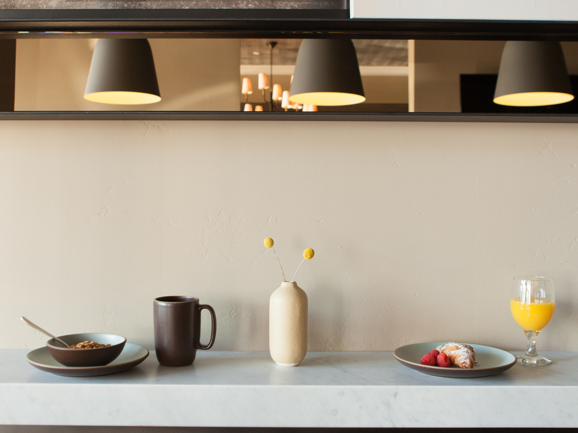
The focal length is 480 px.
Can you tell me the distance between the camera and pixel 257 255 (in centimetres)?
120

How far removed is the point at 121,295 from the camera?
1185 mm

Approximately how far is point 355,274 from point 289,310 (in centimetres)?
24

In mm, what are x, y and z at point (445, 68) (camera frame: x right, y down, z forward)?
(365, -345, 1121)

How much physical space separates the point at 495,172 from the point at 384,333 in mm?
492

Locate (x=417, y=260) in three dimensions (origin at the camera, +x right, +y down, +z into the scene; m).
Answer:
(0.32, 0.11, 1.21)

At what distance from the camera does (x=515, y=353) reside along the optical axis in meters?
1.17

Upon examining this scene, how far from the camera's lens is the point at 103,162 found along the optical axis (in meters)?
1.19

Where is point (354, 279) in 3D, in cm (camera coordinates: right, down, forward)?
(16, 16, 120)

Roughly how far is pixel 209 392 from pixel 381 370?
1.21 ft

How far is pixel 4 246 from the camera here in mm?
1181

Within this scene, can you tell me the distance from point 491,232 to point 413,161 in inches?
10.3

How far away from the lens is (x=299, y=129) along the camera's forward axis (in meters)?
1.21

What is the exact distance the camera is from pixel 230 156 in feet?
3.95

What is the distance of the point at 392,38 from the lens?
1.12m

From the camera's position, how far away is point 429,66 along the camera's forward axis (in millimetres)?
1124

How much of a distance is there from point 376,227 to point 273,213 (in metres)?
0.26

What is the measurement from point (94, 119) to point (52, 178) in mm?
183
